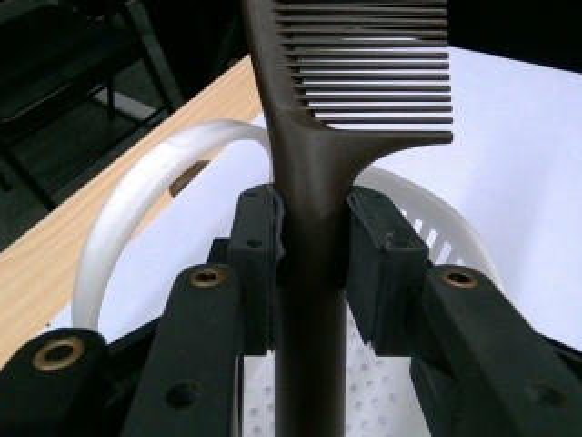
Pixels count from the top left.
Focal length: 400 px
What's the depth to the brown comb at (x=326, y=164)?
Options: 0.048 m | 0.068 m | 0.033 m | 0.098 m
0.098 m

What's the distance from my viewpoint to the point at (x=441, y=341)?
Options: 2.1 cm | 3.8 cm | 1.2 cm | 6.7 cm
6.7 cm

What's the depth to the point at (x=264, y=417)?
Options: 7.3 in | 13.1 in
7.3 in

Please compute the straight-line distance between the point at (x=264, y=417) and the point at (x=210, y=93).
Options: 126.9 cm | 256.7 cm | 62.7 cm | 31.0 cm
31.0 cm

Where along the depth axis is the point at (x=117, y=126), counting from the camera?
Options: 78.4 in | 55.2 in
55.2 in

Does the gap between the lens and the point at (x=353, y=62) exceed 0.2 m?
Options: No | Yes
No

